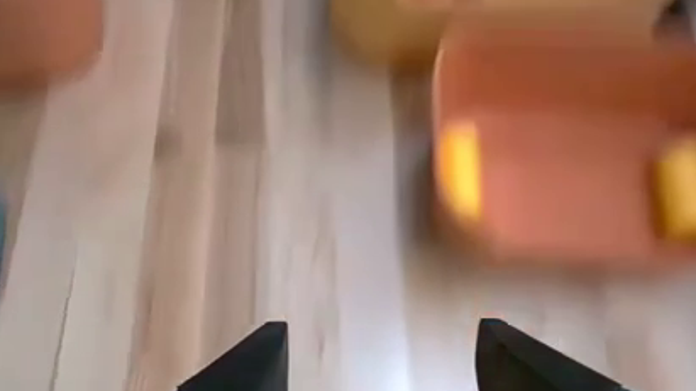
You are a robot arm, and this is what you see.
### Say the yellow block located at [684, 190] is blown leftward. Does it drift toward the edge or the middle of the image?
the middle

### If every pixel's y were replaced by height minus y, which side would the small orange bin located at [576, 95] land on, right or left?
right

